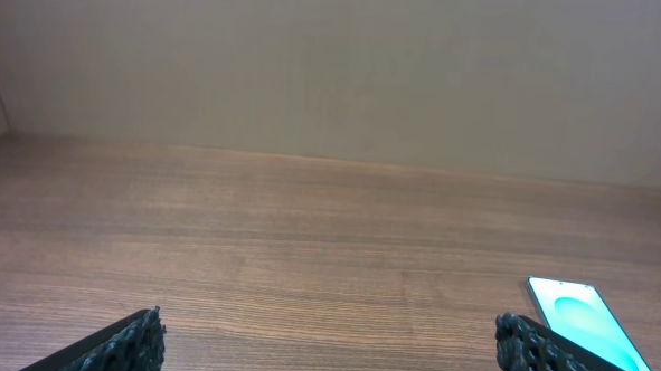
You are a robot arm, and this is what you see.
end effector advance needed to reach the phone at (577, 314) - 19.0 centimetres.
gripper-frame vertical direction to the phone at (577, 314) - Down.
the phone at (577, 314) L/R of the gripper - Right.
